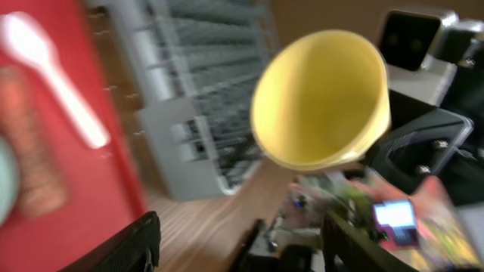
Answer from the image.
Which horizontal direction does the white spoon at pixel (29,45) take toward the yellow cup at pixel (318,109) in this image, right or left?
right
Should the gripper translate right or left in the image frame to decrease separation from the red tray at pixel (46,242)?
left
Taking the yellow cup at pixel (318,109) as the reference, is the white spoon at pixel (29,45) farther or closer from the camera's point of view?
farther
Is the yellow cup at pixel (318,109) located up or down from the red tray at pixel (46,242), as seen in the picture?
up
